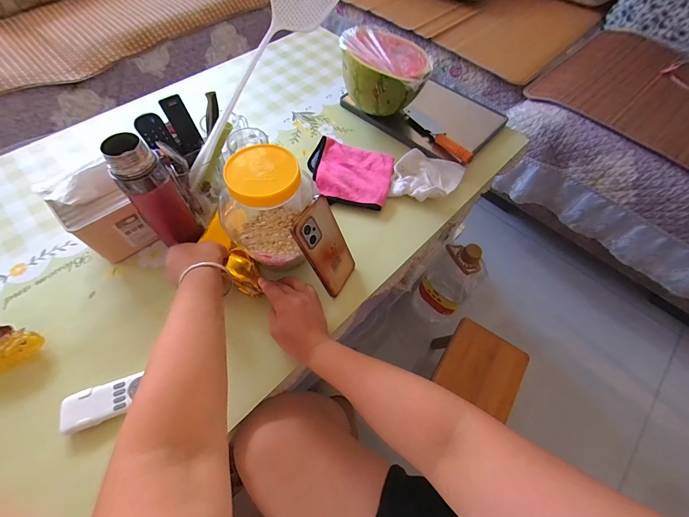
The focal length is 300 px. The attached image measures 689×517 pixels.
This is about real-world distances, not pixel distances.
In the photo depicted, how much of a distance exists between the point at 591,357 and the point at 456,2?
1351 millimetres

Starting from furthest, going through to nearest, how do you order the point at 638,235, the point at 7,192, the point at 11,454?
the point at 638,235 → the point at 7,192 → the point at 11,454

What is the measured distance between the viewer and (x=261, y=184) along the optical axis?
387 mm

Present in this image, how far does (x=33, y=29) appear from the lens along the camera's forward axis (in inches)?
41.33

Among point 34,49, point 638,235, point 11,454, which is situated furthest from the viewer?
point 34,49

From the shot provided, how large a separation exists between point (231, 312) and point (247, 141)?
35.1 cm

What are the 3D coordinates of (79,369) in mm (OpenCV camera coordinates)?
(-394, 166, 453)

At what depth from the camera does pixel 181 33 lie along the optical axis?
1129 mm

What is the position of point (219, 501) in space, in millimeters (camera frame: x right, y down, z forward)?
(-96, 186, 234)

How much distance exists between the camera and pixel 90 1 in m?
1.157

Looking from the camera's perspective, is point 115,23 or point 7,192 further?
point 115,23

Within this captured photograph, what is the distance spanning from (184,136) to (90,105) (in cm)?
80.2

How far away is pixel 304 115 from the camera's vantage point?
0.756 meters

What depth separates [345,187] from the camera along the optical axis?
61.3 centimetres

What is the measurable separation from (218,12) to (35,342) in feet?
4.282

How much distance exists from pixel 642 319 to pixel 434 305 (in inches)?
29.56

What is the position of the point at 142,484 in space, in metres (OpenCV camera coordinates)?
(-0.141, 0.157, 0.212)

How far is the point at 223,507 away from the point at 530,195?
44.64 inches

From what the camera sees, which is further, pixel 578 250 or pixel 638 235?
pixel 578 250

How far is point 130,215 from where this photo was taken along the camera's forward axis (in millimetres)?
492

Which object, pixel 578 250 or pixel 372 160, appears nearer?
pixel 372 160

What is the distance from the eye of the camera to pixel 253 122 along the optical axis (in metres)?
0.724

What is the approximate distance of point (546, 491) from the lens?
0.226 m
